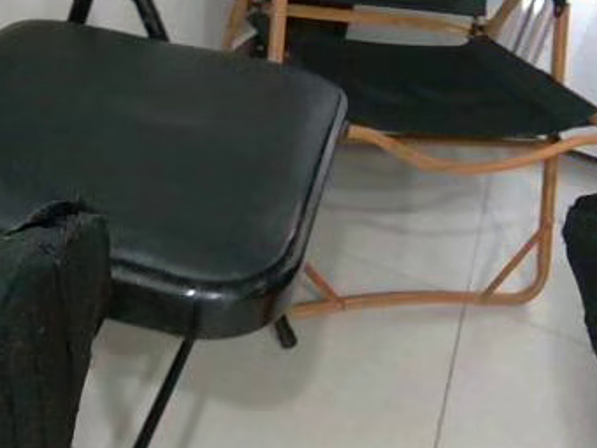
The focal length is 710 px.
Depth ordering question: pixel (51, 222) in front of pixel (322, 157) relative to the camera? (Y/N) Y.
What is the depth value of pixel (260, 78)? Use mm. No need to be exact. 772 millimeters.
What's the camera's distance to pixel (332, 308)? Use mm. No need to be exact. 1081 millimeters.
